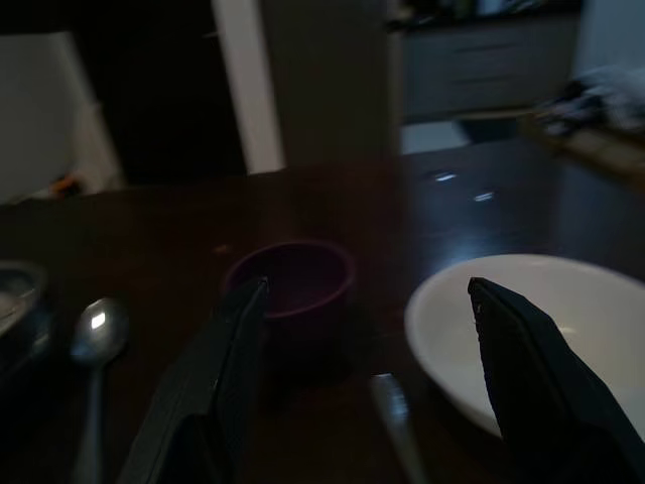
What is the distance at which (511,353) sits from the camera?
8.5 cm

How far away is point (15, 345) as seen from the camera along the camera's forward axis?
275 mm

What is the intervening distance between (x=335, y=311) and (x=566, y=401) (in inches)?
7.67

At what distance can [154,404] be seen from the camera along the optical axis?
6.9cm

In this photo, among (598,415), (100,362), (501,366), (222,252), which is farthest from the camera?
(222,252)

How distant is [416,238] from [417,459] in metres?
0.260

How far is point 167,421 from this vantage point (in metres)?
0.065

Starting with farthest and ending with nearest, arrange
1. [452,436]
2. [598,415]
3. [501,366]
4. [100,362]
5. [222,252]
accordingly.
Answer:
1. [222,252]
2. [100,362]
3. [452,436]
4. [501,366]
5. [598,415]

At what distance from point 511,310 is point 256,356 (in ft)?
0.186

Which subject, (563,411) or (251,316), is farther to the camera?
(251,316)

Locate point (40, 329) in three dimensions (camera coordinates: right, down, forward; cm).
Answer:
(-20.3, 6.9, 29.8)

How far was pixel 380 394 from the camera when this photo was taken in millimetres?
263

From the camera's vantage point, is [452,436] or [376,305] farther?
[376,305]

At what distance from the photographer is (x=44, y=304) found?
31.2 cm

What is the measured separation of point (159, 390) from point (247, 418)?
0.066ft

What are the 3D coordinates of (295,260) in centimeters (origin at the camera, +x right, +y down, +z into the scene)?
(-2.1, 2.2, 32.9)

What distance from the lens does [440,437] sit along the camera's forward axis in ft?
0.763

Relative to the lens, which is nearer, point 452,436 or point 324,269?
point 452,436

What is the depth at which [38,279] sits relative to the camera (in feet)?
1.073

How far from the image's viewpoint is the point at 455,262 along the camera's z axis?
397 mm

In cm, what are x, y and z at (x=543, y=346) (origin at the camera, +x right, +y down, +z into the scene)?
(4.2, 2.1, 7.8)

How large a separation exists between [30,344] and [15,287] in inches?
2.64
